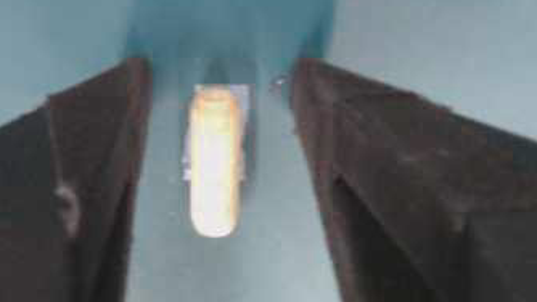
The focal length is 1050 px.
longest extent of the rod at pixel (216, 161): 24 millimetres
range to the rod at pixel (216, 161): 158 millimetres
